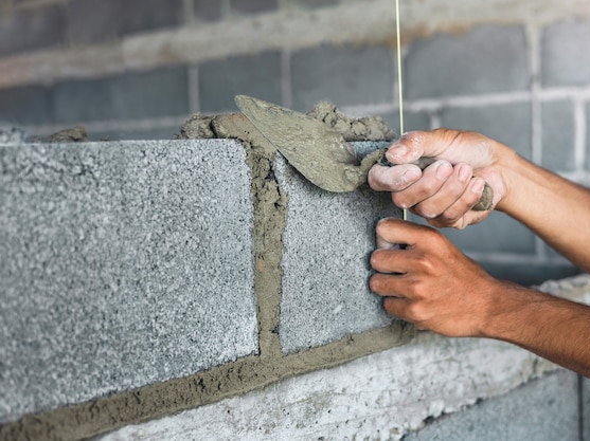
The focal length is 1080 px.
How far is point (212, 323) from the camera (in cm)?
86.3
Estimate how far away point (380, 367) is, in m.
1.011
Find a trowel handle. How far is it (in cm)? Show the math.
Position in the image: (429, 161)
Edge pixels: (385, 150), (492, 201)
Apparent size = √((492 − 385)² + (201 − 150)²) = 119 px
True size ≈ 10.8 cm
Distance from the camera = focal length × true size ÷ apparent size = 1080 × 10.8 ÷ 119 = 98.0 cm
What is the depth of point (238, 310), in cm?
88.4
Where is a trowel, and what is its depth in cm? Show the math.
Position in the image: (322, 148)
Edge pixels: (235, 102), (487, 209)
Apparent size = √((487 − 235)² + (209 − 102)²) = 274 px
True size ≈ 23.3 cm
Distance from the camera = focal length × true size ÷ apparent size = 1080 × 23.3 ÷ 274 = 91.8 cm
